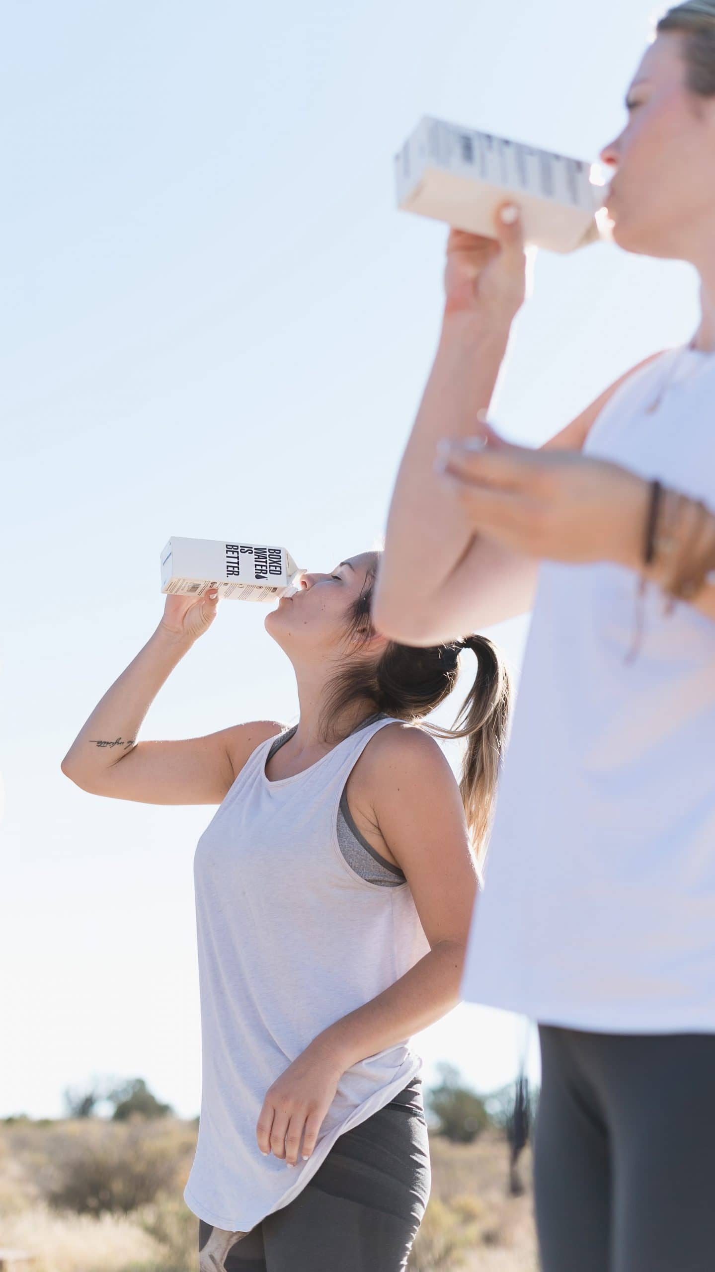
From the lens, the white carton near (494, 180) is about 160 cm away.
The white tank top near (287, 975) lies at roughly 231 cm from the camera.
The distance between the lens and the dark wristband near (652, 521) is 137 cm.
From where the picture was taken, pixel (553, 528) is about 136 cm away.
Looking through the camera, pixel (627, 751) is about 148 cm away.
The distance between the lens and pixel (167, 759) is 284 cm.
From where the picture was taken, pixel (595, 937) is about 146 cm away.
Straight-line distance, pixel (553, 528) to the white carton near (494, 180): 39 cm.
